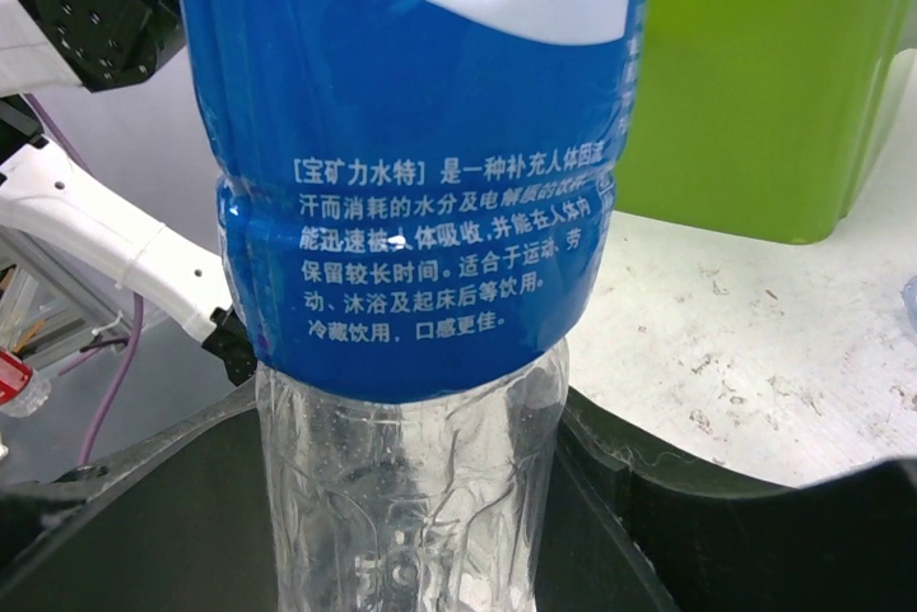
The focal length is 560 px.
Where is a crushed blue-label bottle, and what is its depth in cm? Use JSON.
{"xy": [418, 121], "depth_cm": 6.0}
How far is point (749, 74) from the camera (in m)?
0.403
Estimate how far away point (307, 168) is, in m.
0.063
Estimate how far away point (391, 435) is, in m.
0.084
